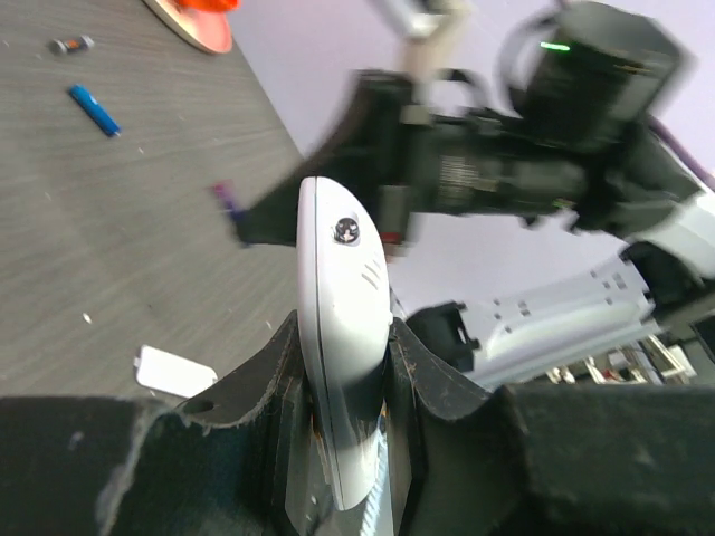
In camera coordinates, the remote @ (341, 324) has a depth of 9 cm.
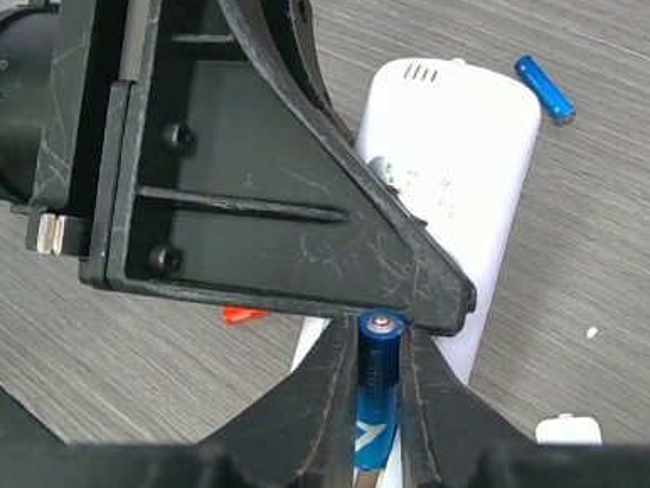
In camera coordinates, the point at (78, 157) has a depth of 16 cm.
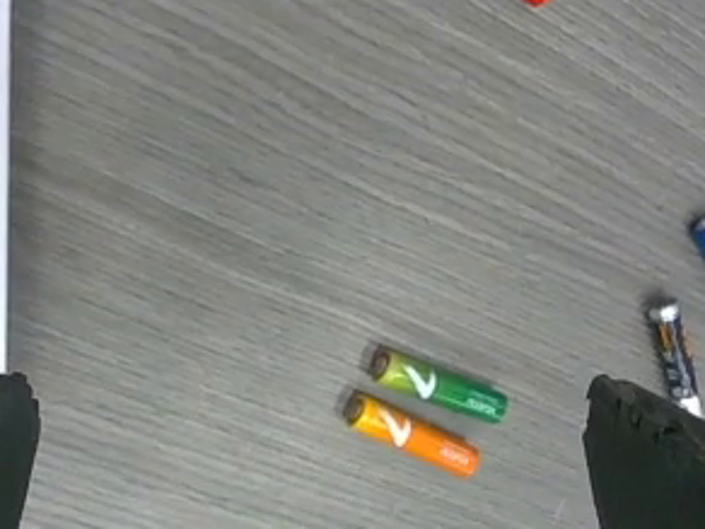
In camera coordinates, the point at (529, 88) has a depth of 28 cm.
